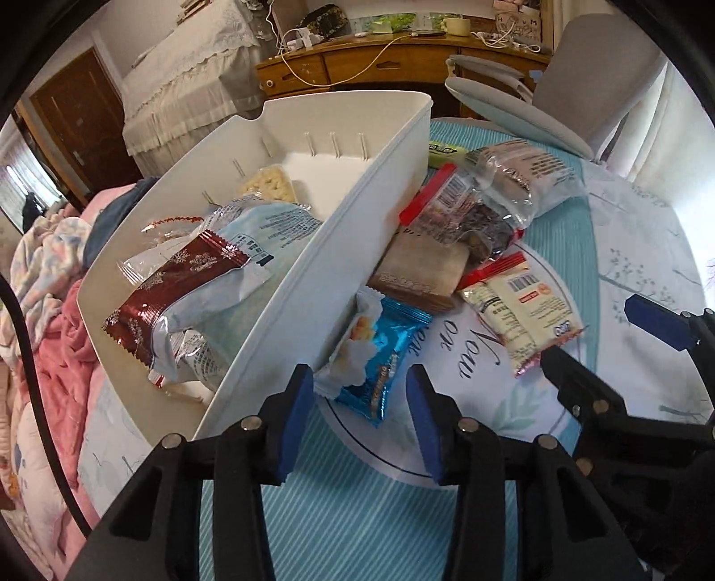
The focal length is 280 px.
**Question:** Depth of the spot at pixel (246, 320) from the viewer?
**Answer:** around 11.7 cm

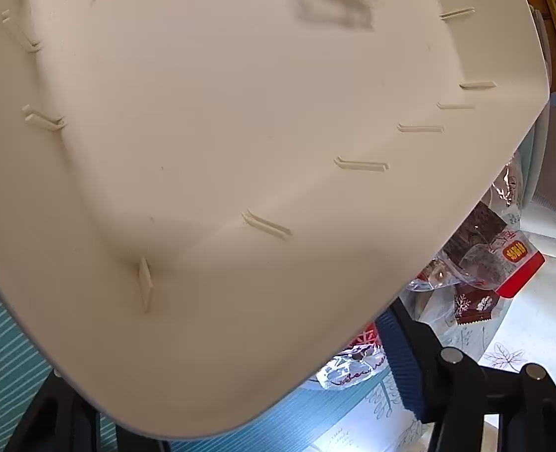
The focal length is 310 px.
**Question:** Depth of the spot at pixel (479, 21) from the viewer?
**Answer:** around 17.2 cm

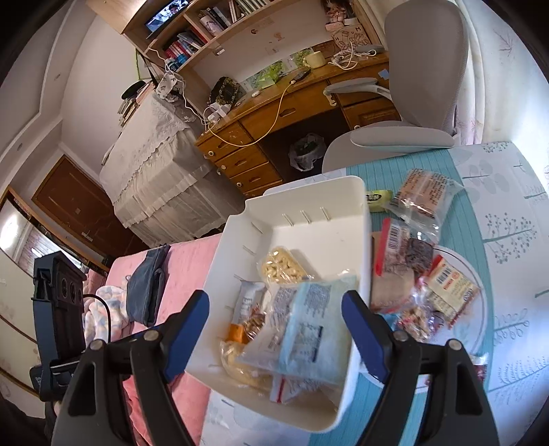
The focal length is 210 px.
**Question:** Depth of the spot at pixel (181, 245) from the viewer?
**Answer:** around 91.0 cm

